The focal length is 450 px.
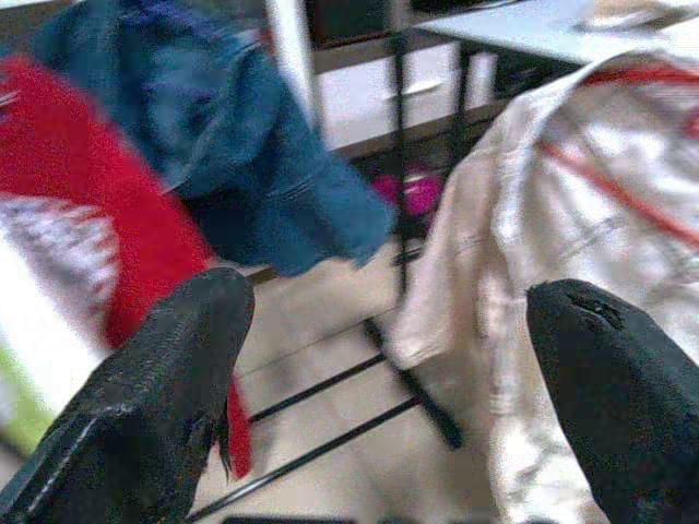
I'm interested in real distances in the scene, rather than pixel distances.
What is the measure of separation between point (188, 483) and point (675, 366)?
0.252 feet

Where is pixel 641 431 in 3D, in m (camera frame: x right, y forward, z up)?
(0.043, 0.066, -0.026)

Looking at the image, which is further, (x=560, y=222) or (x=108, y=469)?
(x=560, y=222)

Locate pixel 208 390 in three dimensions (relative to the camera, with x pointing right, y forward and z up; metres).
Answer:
(-0.025, 0.076, -0.022)

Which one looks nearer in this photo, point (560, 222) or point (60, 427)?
point (60, 427)

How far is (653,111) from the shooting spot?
32.6 cm

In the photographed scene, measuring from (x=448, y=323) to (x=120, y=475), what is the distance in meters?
0.457

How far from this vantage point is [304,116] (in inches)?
21.00

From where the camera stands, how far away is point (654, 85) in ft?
1.060

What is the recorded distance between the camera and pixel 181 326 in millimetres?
71

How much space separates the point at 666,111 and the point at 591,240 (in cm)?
10.5

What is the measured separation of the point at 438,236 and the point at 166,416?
0.426 metres

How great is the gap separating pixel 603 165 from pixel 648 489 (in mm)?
333

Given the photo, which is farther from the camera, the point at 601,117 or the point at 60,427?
the point at 601,117

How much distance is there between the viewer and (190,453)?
0.231 ft

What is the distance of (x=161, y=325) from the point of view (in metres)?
0.071

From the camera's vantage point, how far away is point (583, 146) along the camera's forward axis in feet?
1.145

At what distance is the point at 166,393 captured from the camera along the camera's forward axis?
6.3 cm

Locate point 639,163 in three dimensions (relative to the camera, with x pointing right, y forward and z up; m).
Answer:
(0.213, 0.329, 0.073)

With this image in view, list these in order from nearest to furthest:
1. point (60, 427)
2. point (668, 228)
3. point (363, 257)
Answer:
point (60, 427) → point (668, 228) → point (363, 257)

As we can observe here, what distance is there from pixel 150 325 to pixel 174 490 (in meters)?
0.026

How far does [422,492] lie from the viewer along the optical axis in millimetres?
904

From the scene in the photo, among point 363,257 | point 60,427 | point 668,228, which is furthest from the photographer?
point 363,257
